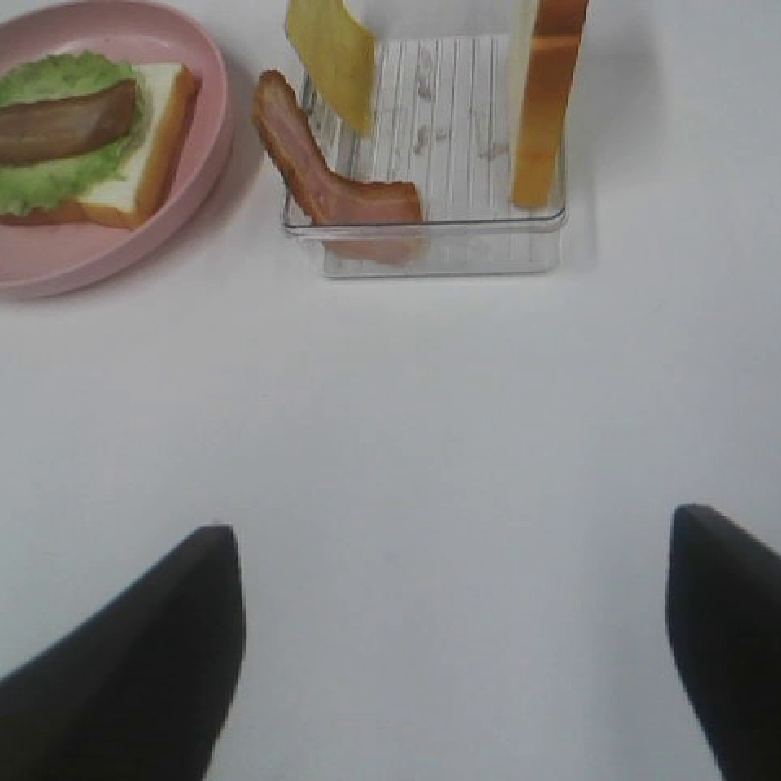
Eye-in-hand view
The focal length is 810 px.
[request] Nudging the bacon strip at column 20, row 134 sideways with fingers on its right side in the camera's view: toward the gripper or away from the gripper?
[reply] away from the gripper
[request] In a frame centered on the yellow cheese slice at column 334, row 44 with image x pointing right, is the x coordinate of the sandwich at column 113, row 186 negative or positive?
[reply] negative
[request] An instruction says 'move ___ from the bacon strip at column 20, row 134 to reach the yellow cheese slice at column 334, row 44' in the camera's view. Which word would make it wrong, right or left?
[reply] left
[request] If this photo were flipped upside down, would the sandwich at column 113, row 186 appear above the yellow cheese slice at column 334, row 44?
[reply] yes
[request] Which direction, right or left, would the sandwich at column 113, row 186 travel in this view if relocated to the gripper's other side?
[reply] right
